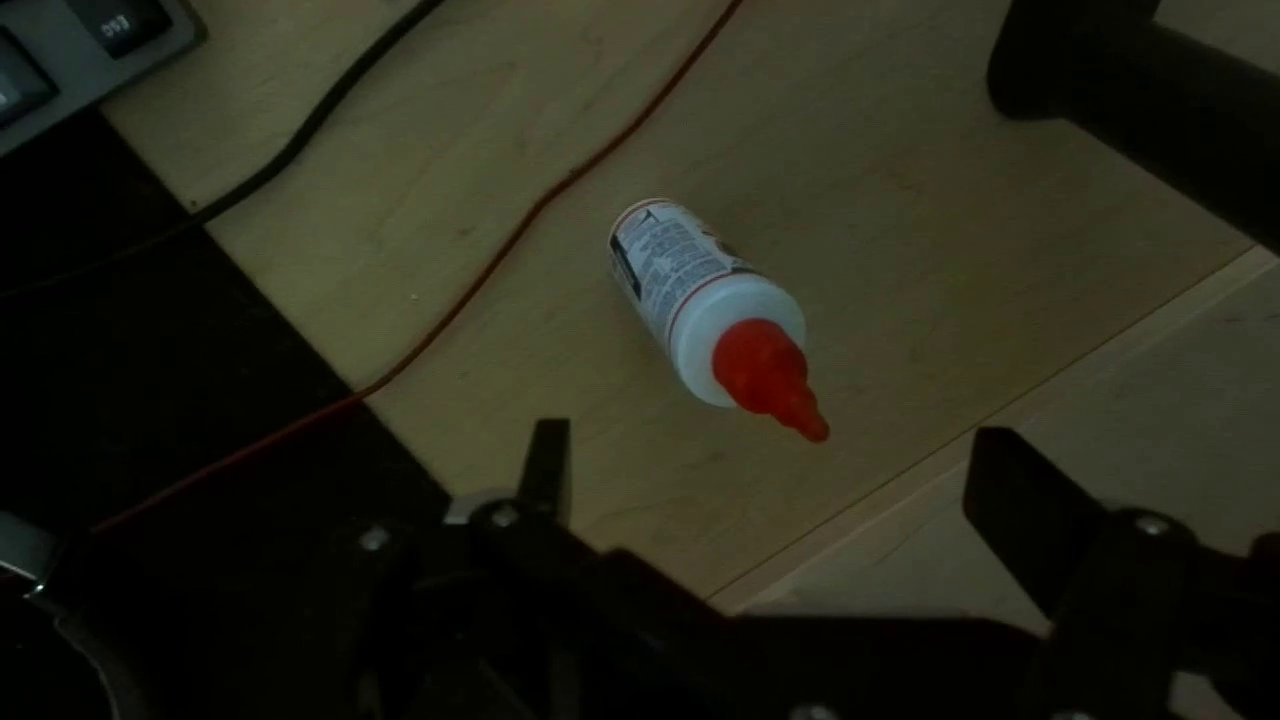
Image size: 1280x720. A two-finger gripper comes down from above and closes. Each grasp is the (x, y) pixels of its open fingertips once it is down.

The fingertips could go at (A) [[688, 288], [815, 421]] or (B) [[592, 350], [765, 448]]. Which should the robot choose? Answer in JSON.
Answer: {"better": "A", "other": "slips"}

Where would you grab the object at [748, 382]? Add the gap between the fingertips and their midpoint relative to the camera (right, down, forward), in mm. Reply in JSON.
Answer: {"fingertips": [[697, 445], [841, 294]], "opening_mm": 60, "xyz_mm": [37, 2, 211]}

